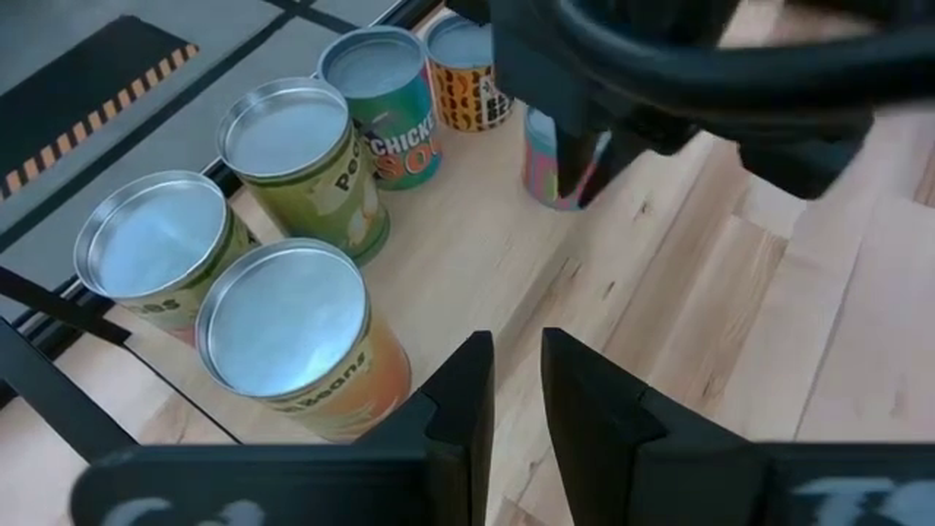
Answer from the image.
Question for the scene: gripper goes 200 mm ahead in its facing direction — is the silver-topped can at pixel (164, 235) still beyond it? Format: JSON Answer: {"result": false}
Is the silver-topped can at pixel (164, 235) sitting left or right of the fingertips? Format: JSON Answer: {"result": "left"}
